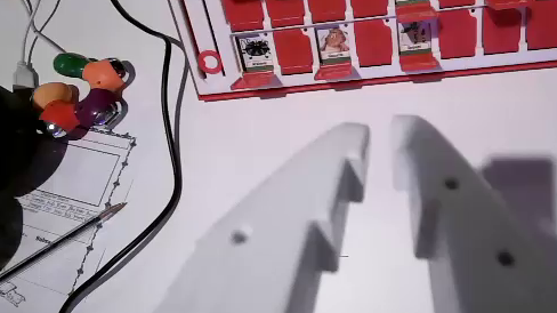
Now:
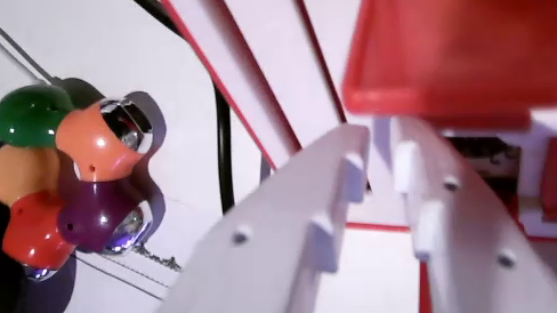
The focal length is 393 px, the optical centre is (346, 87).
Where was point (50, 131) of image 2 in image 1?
[81, 68]
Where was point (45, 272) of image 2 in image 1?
[60, 131]
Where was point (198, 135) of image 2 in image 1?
[151, 76]
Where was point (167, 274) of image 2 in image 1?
[123, 141]
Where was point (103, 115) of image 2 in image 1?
[109, 62]
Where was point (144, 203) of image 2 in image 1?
[118, 103]
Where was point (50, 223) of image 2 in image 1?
[68, 109]
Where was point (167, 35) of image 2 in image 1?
[143, 37]
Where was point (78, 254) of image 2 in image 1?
[69, 142]
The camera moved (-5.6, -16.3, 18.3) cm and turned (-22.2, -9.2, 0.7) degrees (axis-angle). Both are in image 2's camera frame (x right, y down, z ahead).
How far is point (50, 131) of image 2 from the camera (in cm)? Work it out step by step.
Same point in image 1: (81, 68)
Lens distortion: small
Without the rotation = (81, 68) rotated by (22.2, 9.2, -0.7) degrees = (144, -83)
Disparity in y = -83 − 131 = -214 px
Pixels from centre = -83 − 87 = -170 px
Depth = (focal length × move down − pixels from centre × move ahead) / disparity = (393 × (-16.3) − (-170) × 18.3) / (-214) = (-6405.9 − (-3111)) / (-214) = -3294.9 / (-214) = 15.4 cm
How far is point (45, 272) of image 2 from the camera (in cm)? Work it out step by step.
Same point in image 1: (60, 131)
Lens distortion: small
Without the rotation = (60, 131) rotated by (22.2, 9.2, -0.7) degrees = (140, -18)
Disparity in y = -18 − 272 = -290 px
Pixels from centre = -18 − 87 = -105 px
Depth = (focal length × move down − pixels from centre × move ahead) / disparity = (393 × (-16.3) − (-105) × 18.3) / (-290) = (-6405.9 − (-1921.5)) / (-290) = -4484.4 / (-290) = 15.5 cm
